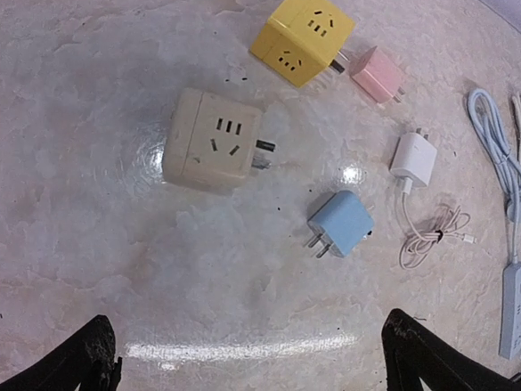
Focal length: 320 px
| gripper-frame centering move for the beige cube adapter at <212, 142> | Left 0.02 m / up 0.02 m |
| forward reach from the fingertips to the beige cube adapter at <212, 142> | 0.12 m |
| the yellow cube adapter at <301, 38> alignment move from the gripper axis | Right 0.04 m / up 0.08 m |
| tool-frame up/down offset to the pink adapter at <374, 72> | Up 0.06 m |
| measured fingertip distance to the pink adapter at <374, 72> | 0.26 m |
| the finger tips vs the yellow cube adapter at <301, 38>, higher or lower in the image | Lower |
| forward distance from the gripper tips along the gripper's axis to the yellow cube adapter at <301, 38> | 0.18 m |
